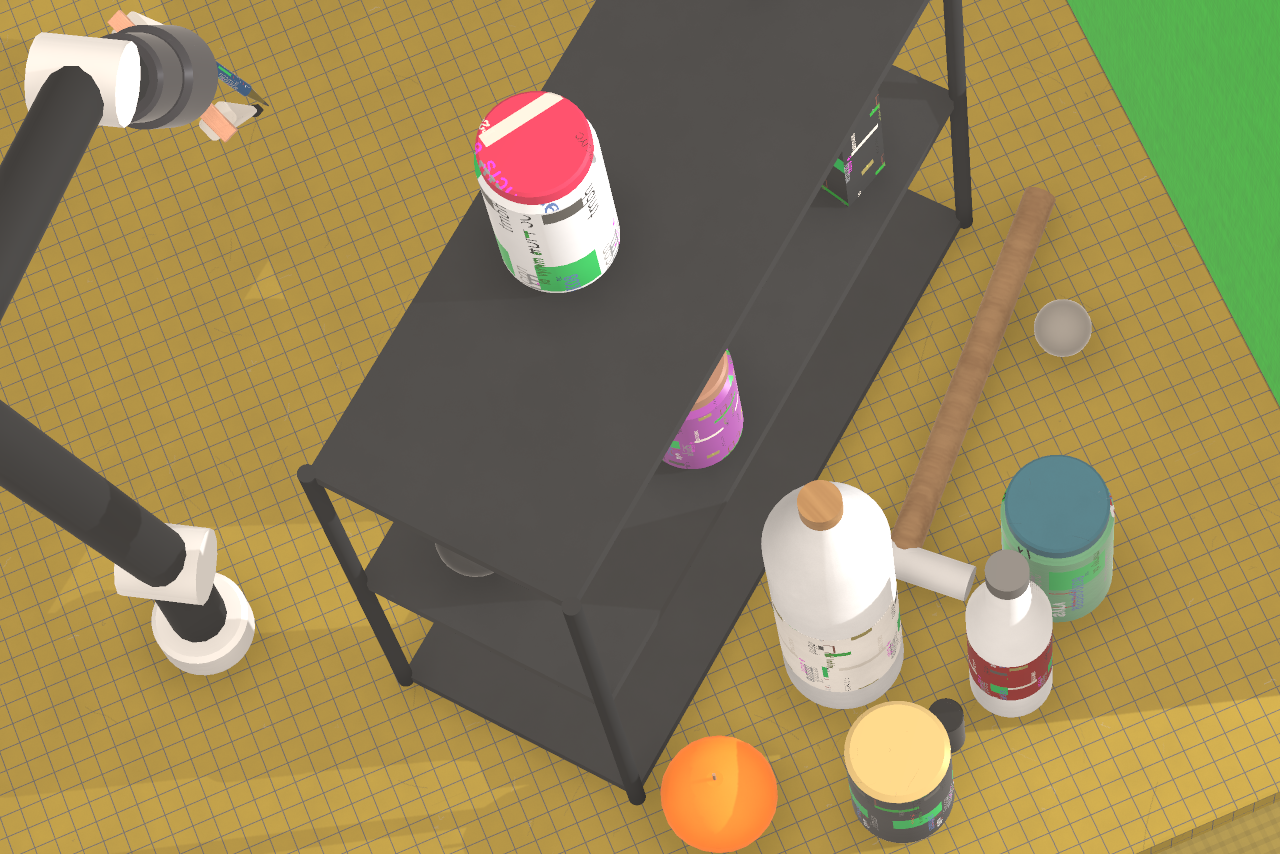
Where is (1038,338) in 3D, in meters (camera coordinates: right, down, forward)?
(0.295, -0.066, 2.970)

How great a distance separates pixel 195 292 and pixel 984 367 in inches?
24.03

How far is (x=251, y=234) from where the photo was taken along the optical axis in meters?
3.094

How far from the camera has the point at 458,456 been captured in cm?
255.3

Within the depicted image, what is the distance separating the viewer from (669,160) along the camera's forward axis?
261.6 centimetres

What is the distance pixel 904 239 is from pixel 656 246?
0.472 m

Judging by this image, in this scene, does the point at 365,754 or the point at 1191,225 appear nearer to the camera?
the point at 365,754

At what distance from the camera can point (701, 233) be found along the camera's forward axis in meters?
2.594

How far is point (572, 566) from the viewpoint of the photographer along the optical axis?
8.260 ft

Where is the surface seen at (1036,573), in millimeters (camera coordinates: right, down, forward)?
(279, 103, 2820)

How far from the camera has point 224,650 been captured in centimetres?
293.4

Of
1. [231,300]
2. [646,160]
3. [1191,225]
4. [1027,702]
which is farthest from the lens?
[1191,225]

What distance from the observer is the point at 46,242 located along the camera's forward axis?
3109mm

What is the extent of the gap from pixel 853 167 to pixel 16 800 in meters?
0.776

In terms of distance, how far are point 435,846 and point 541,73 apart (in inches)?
24.60

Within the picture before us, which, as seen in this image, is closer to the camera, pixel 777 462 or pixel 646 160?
pixel 646 160

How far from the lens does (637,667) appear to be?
2920 mm
